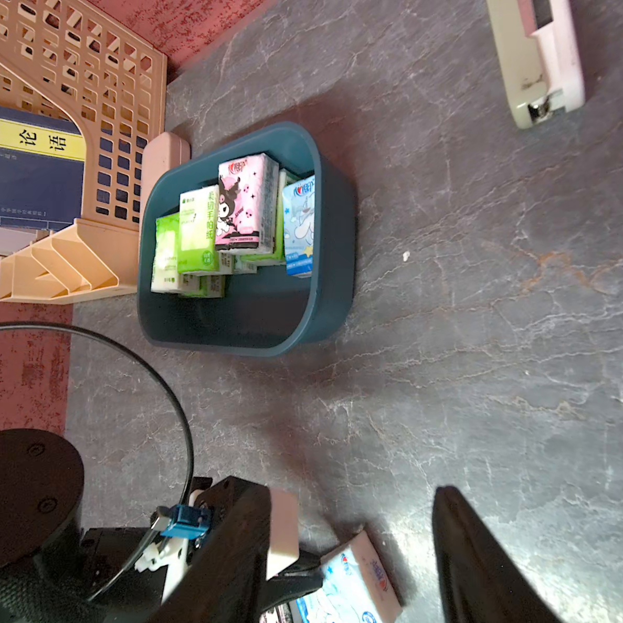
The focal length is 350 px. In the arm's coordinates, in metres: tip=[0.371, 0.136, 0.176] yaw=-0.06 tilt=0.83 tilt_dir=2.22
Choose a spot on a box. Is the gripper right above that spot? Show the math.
Box: at (332, 244)
Going straight down, the gripper lands at: (496, 423)
Error right in the picture ≈ -0.094 m
Error up in the picture ≈ 0.113 m
Picture right, in the arm's axes = (cos(yaw), sin(yaw)) = (cos(-0.06), sin(-0.06)) = (0.998, -0.060)
Picture up, in the arm's axes = (-sin(yaw), cos(yaw)) = (0.060, 0.998)
Move = error right · picture right + error up · picture up = -0.094 · (0.998, -0.060) + 0.113 · (0.060, 0.998) = (-0.087, 0.118) m
Target = tip + move = (0.371, 0.136) + (-0.087, 0.118) = (0.284, 0.254) m
Distance to move = √((-0.087)² + 0.118²) = 0.147 m
Lined up (within 0.02 m)? 0.147 ≥ 0.02, so no
